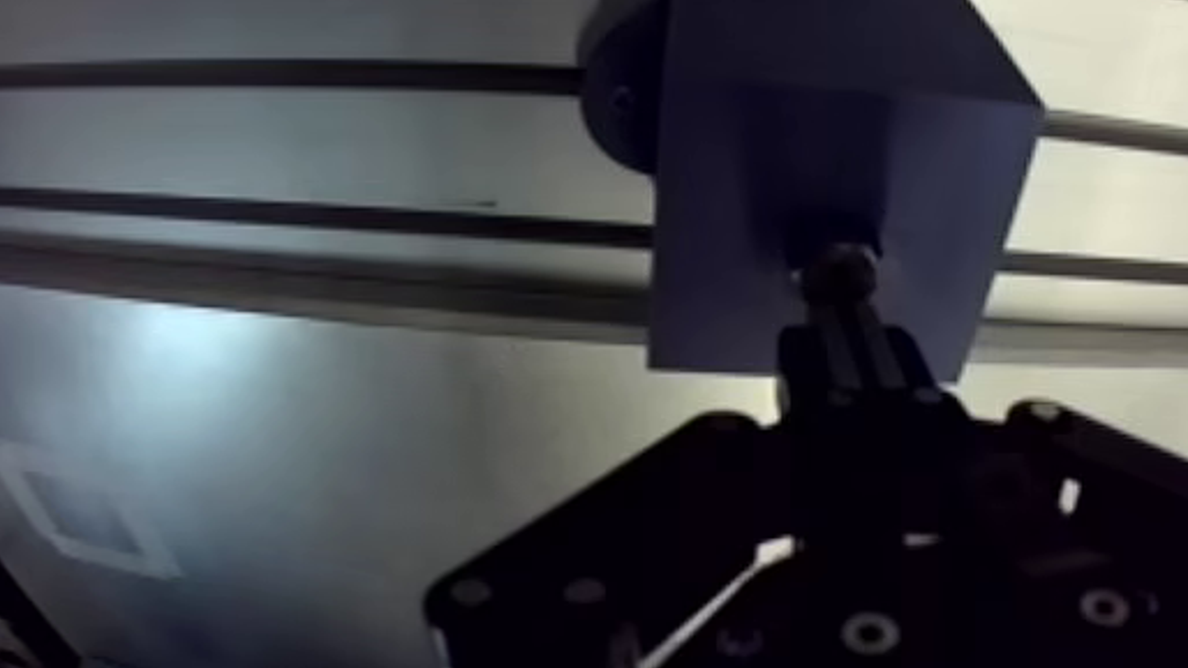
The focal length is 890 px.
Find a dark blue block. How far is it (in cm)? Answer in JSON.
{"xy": [849, 123], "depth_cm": 16.3}
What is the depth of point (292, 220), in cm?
26.8
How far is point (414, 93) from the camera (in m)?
0.238
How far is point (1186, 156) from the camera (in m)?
0.243
